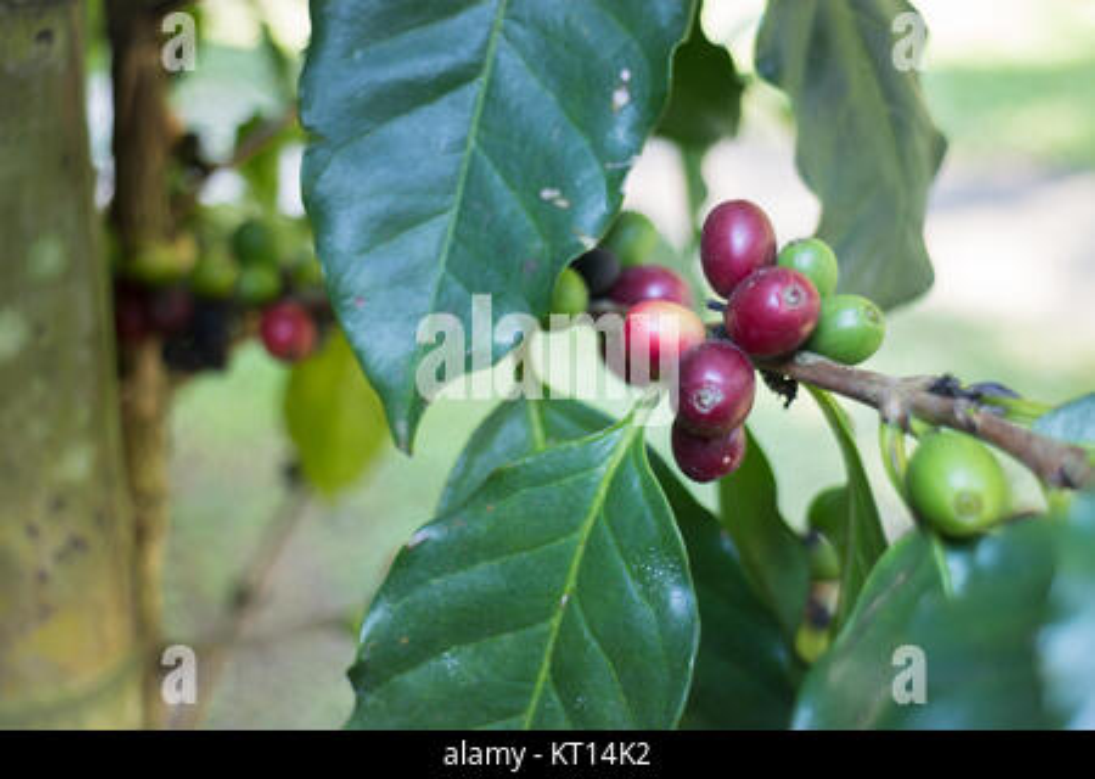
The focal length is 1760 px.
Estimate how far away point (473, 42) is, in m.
0.270
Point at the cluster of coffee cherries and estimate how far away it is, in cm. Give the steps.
Position in the image: (745, 332)
Edges: (556, 303), (884, 332)
Size in the image = sqrt((884 - 556)**2 + (332 - 303)**2) = 329 px
Actual size ~ 5.1 cm
Distance from the camera = focal length * actual size / size in the image = 1760 * 5.1 / 329 = 27.3 cm
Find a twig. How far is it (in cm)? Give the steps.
Position in the image: (246, 602)
Edges: (186, 729), (302, 488)
Size in the image = sqrt((302 - 186)**2 + (729 - 488)**2) = 267 px
Actual size ~ 8.6 cm
Distance from the camera = focal length * actual size / size in the image = 1760 * 8.6 / 267 = 56.7 cm
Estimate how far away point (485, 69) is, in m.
0.269
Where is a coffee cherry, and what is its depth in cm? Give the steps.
Position in the image: (955, 485)
Edges: (921, 441), (991, 524)
Size in the image = sqrt((991 - 921)**2 + (524 - 441)**2) = 109 px
Actual size ~ 1.5 cm
Distance from the camera = focal length * actual size / size in the image = 1760 * 1.5 / 109 = 24.2 cm
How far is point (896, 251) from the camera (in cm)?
34.2
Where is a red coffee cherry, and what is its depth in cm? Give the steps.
Position in the image: (736, 244)
Edges: (719, 293), (750, 203)
Size in the image = sqrt((750 - 719)**2 + (293 - 203)**2) = 95 px
Actual size ~ 1.5 cm
Distance from the camera = focal length * actual size / size in the image = 1760 * 1.5 / 95 = 27.8 cm
